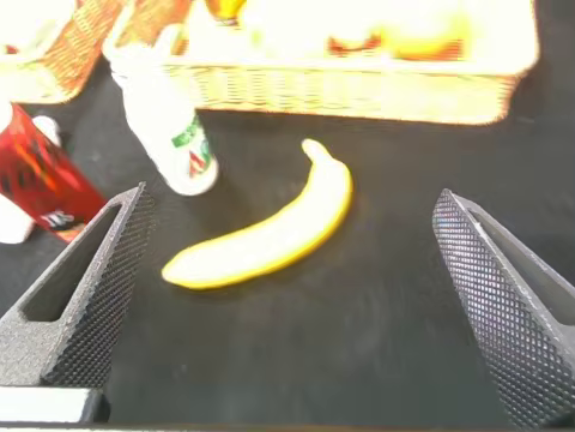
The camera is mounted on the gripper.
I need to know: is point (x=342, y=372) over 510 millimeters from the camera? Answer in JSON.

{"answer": false}

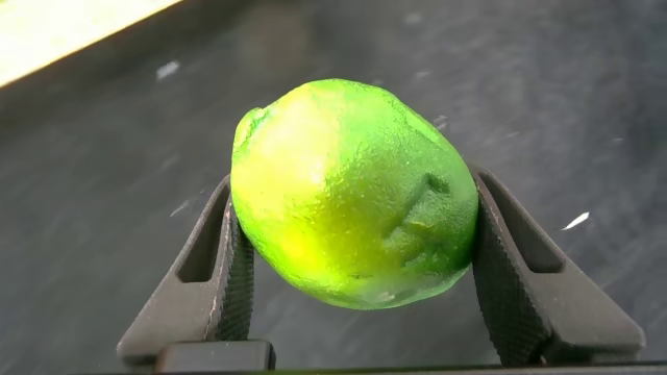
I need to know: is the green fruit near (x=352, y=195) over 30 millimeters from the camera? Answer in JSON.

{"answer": true}

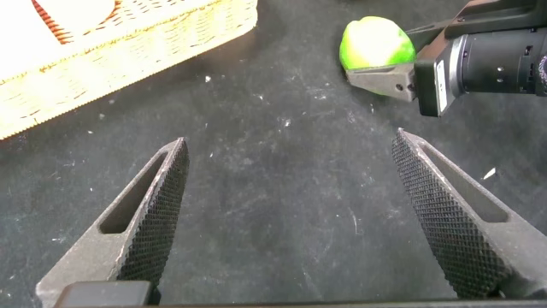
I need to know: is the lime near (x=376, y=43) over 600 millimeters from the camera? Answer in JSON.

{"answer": false}

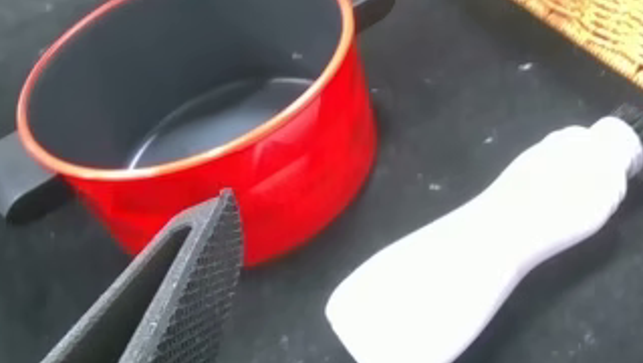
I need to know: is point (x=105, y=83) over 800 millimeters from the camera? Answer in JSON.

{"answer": false}

